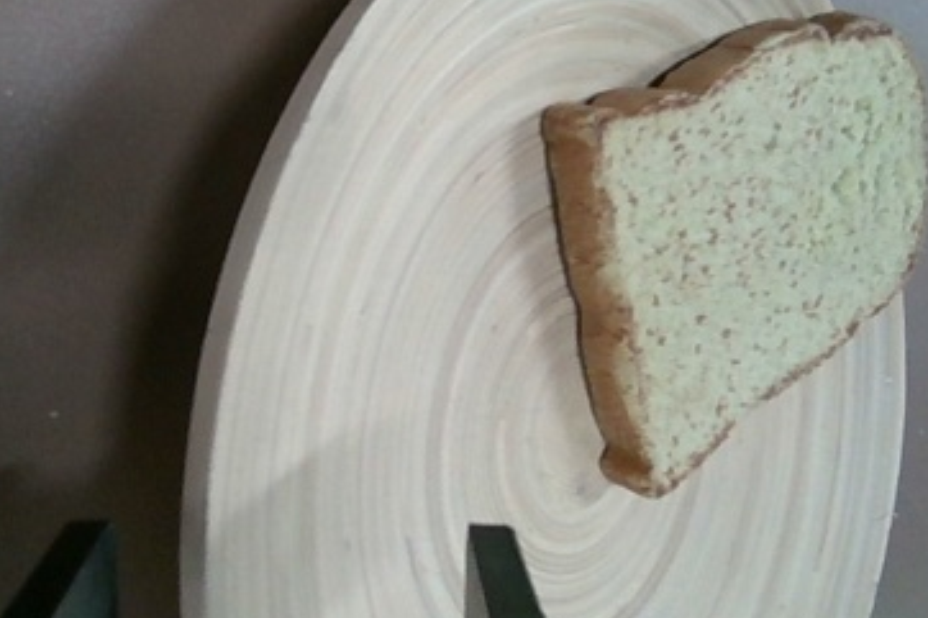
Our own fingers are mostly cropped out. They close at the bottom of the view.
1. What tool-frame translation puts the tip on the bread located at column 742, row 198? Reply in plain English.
To bring the fingertips to the bread located at column 742, row 198, the gripper must move 123 mm to the right, 62 mm up and 127 mm forward.
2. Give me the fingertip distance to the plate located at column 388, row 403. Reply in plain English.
The straight-line distance between the gripper tips and the plate located at column 388, row 403 is 72 mm.
